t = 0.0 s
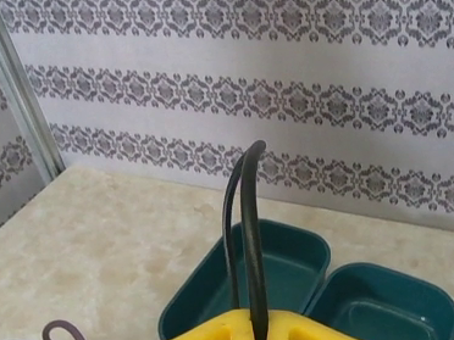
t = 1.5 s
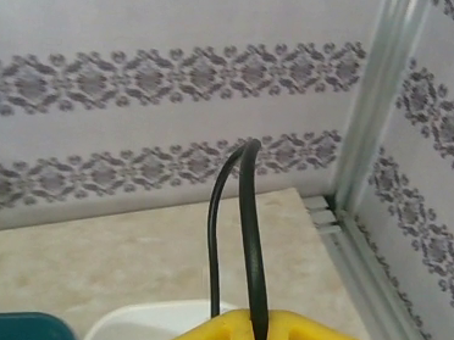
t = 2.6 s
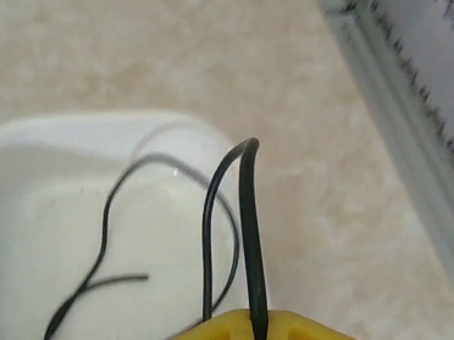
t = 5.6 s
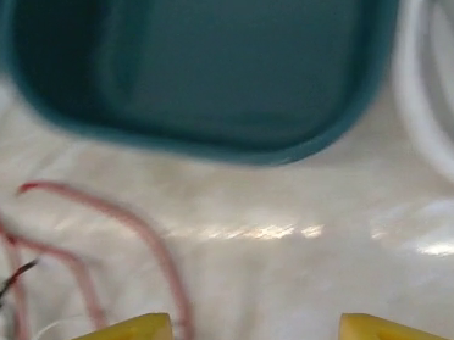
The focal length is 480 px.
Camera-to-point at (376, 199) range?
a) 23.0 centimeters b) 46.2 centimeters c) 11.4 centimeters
a)
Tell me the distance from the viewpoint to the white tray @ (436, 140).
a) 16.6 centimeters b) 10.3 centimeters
a)
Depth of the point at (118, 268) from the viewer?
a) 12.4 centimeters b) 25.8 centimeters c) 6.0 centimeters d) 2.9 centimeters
b)
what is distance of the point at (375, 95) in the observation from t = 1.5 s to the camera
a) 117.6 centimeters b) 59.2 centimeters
b)
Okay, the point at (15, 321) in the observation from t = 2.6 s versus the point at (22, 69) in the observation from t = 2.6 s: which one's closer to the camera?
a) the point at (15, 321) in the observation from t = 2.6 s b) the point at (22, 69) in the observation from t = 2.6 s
a)
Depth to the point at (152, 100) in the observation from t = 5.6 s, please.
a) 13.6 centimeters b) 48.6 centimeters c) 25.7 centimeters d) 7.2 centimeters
c)
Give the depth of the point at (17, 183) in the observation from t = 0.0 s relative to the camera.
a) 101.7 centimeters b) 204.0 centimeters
a)
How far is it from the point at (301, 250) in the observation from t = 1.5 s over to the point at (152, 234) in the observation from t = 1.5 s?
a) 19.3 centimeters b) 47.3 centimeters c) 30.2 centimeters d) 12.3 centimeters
a)
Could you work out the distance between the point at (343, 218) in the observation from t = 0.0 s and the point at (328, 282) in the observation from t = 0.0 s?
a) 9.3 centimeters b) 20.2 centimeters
b)
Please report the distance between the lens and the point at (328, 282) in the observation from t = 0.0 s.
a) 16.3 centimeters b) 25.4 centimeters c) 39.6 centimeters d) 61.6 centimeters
d)
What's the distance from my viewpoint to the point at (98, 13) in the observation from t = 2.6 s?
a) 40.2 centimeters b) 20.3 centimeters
a)
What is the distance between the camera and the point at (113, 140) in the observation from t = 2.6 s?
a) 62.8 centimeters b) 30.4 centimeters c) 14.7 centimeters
b)
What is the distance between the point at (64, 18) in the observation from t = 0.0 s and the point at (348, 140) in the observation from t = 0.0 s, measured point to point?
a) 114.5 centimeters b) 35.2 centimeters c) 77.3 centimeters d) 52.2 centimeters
d)
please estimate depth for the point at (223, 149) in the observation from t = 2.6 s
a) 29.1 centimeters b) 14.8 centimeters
a)
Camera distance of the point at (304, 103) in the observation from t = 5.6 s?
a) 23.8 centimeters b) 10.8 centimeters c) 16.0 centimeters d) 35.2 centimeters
a)
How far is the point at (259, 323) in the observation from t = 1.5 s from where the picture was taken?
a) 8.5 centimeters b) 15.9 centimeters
a)
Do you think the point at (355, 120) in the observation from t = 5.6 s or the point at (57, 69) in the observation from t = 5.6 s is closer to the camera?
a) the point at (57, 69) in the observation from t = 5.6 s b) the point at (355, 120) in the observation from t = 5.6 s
b)
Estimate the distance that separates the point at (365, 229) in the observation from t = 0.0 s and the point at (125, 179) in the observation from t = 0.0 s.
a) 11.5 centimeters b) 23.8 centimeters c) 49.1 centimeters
c)
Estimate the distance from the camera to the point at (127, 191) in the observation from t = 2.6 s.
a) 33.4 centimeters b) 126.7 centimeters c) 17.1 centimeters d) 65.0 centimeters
a)
